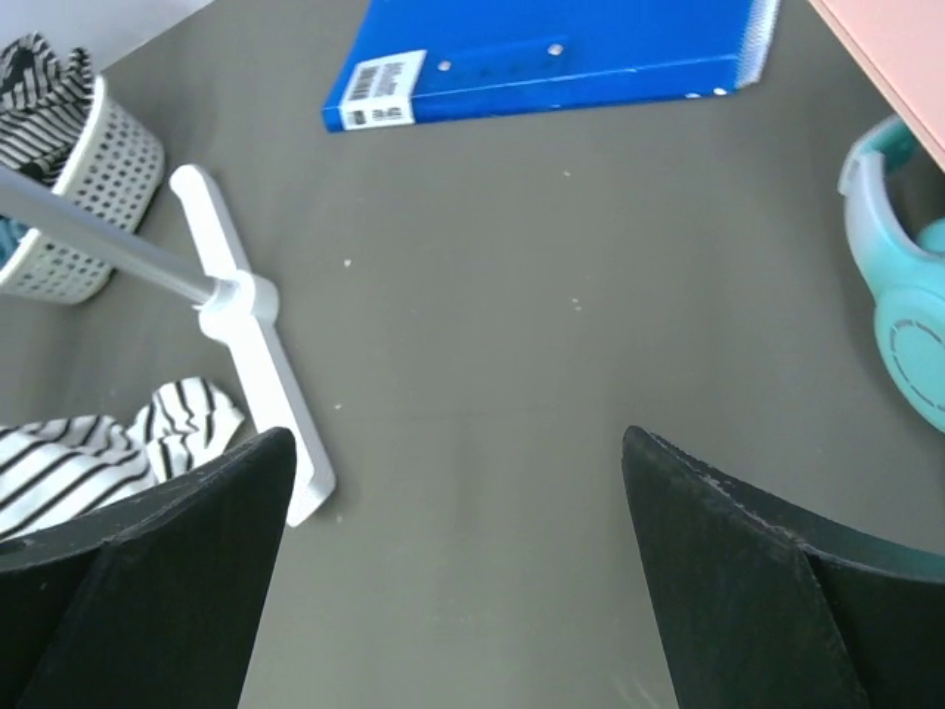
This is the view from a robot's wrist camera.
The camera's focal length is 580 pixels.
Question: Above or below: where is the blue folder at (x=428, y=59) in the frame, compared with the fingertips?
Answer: above

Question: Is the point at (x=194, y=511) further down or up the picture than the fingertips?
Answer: down

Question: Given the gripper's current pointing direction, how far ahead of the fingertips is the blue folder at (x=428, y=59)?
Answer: 359 millimetres

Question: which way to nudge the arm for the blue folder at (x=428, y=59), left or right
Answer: left

